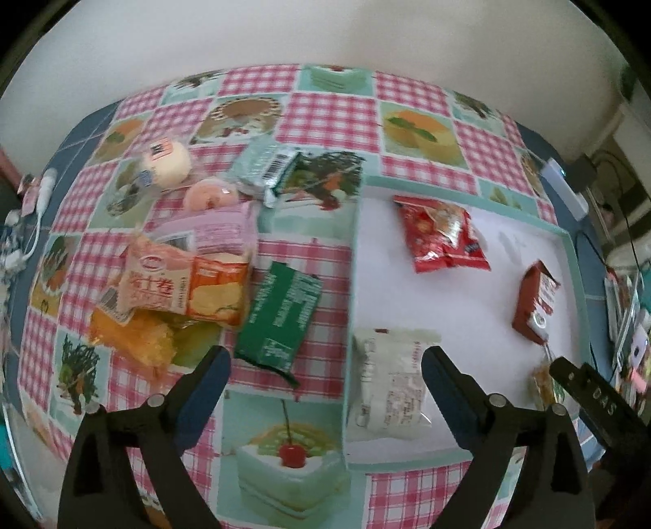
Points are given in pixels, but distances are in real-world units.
[request] Give me the direct distance from pixel (250, 332) to pixel (441, 137).
[reply] Around 334mm.
[request] Roughly how far is pixel (376, 172) from pixel (335, 149) in the actual scene?
[reply] Approximately 54mm.
[request] If you measured straight from pixel (421, 349) to pixel (255, 481) with a ruler, what would you get?
[reply] Looks like 162mm.
[request] Report the depth value at pixel (363, 322).
[reply] Around 189mm.
[request] Pixel (376, 172) and pixel (421, 349): which one is nearer to the camera?
[reply] Closer: pixel (421, 349)
[request] Does pixel (250, 332) lie beyond 70mm of the camera?
[reply] yes
[request] Checking: how far is pixel (441, 137) from my camera right now?
[reply] Close to 277mm.
